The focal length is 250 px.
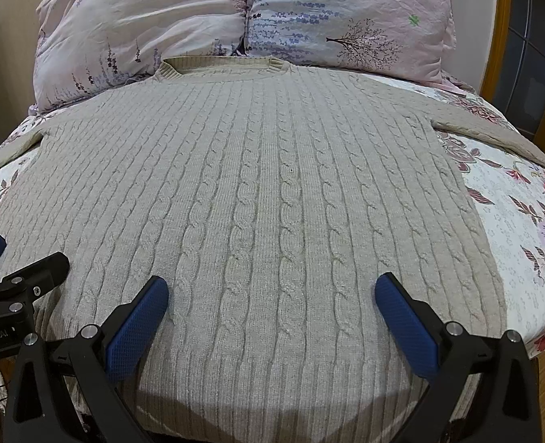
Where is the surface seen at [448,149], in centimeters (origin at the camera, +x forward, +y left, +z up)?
(20.6, -18.3, 7.2)

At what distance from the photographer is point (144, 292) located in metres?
0.092

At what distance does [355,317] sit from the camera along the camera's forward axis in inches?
4.09

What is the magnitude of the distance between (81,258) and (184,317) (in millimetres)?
80

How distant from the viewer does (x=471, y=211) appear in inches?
5.48

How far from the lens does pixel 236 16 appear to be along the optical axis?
33.5cm

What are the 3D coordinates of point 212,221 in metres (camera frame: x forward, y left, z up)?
(0.138, 0.034, 0.000)

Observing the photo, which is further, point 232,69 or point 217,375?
point 232,69

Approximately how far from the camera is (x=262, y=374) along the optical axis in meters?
0.089

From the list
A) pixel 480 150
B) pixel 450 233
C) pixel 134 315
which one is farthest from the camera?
pixel 480 150

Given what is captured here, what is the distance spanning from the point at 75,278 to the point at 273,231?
121 mm

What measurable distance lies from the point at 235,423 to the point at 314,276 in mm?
77

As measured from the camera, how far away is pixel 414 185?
15.8 cm

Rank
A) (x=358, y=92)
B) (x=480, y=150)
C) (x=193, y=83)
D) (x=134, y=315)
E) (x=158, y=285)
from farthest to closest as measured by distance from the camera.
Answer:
1. (x=193, y=83)
2. (x=358, y=92)
3. (x=480, y=150)
4. (x=158, y=285)
5. (x=134, y=315)

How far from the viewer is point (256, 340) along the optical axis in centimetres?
9.9

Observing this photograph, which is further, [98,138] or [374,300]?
[98,138]

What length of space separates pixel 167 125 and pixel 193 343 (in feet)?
0.690

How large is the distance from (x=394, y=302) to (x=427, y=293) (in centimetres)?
3.4

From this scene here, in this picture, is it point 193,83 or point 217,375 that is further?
point 193,83

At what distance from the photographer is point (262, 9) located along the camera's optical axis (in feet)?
1.071

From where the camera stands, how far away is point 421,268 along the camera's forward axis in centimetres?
11.8

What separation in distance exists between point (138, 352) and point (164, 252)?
0.060 meters

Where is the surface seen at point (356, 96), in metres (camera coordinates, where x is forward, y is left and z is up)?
(0.273, -0.105, 0.155)
